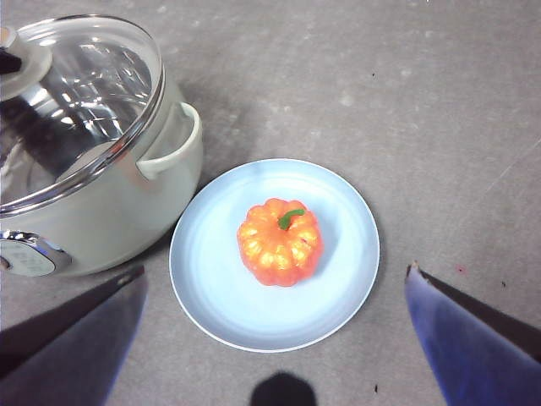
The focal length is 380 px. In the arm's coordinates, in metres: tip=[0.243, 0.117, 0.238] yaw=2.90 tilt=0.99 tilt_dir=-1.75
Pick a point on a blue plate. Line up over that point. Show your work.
Blue plate: pixel (250, 316)
Going straight down, the gripper lands at: (297, 389)
Gap right in the picture ≈ -0.042 m
Gap up in the picture ≈ 0.060 m
Picture right, in the arm's axes = (cos(yaw), sin(yaw)) = (cos(2.90), sin(2.90)) = (-0.971, 0.239)
Picture up, in the arm's axes = (-sin(yaw), cos(yaw)) = (-0.239, -0.971)
Move = gap right · picture right + gap up · picture up = -0.042 · (-0.971, 0.239) + 0.060 · (-0.239, -0.971) = (0.026, -0.068) m
Target = tip + move = (0.243, 0.117) + (0.026, -0.068) = (0.269, 0.049) m
Length of the move = √(0.026² + (-0.068)²) = 0.073 m
Lined up already (within 0.02 m)? 0.073 ≥ 0.02, so no
